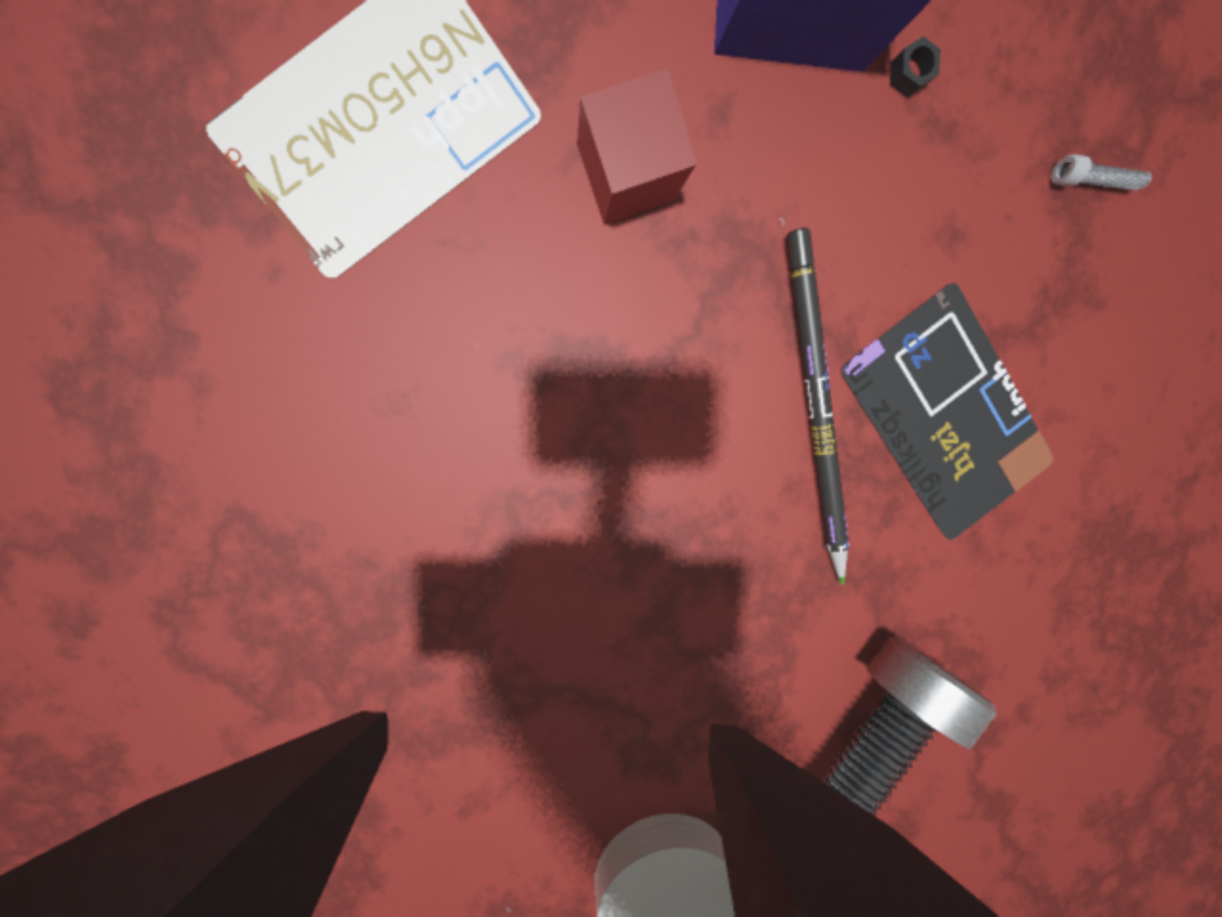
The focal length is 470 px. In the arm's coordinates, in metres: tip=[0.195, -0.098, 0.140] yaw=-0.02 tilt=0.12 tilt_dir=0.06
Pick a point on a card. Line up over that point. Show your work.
Card: pixel (375, 125)
Spot straight below the gripper: (553, 568)
Error right in the image ≈ -0.057 m
Error up in the image ≈ 0.145 m
Image right, in the arm's axes = (cos(yaw), sin(yaw)) = (cos(-0.02), sin(-0.02)) = (1.000, -0.020)
Image up, in the arm's axes = (-sin(yaw), cos(yaw)) = (0.020, 1.000)
Move = error right × image right + error up × image up = -0.057 × (1.000, -0.020) + 0.145 × (0.020, 1.000) = (-0.054, 0.146) m
Goal = tip + move = (0.195, -0.098) + (-0.054, 0.146) = (0.141, 0.048) m
Length of the move = √((-0.054)² + 0.146²) = 0.156 m
Already lined up (within 0.02 m)? 0.156 ≥ 0.02, so no
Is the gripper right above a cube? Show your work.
Cube: pixel (634, 146)
Spot straight below the gripper: (553, 568)
Error right in the image ≈ 0.020 m
Error up in the image ≈ 0.133 m
Image right, in the arm's axes = (cos(yaw), sin(yaw)) = (cos(-0.02), sin(-0.02)) = (1.000, -0.020)
Image up, in the arm's axes = (-sin(yaw), cos(yaw)) = (0.020, 1.000)
Move = error right × image right + error up × image up = 0.020 × (1.000, -0.020) + 0.133 × (0.020, 1.000) = (0.023, 0.133) m
Goal = tip + move = (0.195, -0.098) + (0.023, 0.133) = (0.218, 0.035) m
Length of the move = √(0.023² + 0.133²) = 0.135 m
Lined up (within 0.02 m)? 0.135 ≥ 0.02, so no
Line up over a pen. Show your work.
Pen: pixel (818, 394)
Spot straight below the gripper: (553, 568)
Error right in the image ≈ 0.093 m
Error up in the image ≈ 0.067 m
Image right, in the arm's axes = (cos(yaw), sin(yaw)) = (cos(-0.02), sin(-0.02)) = (1.000, -0.020)
Image up, in the arm's axes = (-sin(yaw), cos(yaw)) = (0.020, 1.000)
Move = error right × image right + error up × image up = 0.093 × (1.000, -0.020) + 0.067 × (0.020, 1.000) = (0.094, 0.065) m
Goal = tip + move = (0.195, -0.098) + (0.094, 0.065) = (0.289, -0.033) m
Length of the move = √(0.094² + 0.065²) = 0.114 m
Already lined up (within 0.02 m)? 0.114 ≥ 0.02, so no
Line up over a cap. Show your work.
Cap: pixel (663, 872)
Spot straight below the gripper: (553, 568)
Error right in the image ≈ 0.044 m
Error up in the image ≈ -0.115 m
Image right, in the arm's axes = (cos(yaw), sin(yaw)) = (cos(-0.02), sin(-0.02)) = (1.000, -0.020)
Image up, in the arm's axes = (-sin(yaw), cos(yaw)) = (0.020, 1.000)
Move = error right × image right + error up × image up = 0.044 × (1.000, -0.020) + (-0.115) × (0.020, 1.000) = (0.042, -0.116) m
Goal = tip + move = (0.195, -0.098) + (0.042, -0.116) = (0.237, -0.214) m
Length of the move = √(0.042² + (-0.116)²) = 0.123 m
Already lined up (within 0.02 m)? 0.123 ≥ 0.02, so no
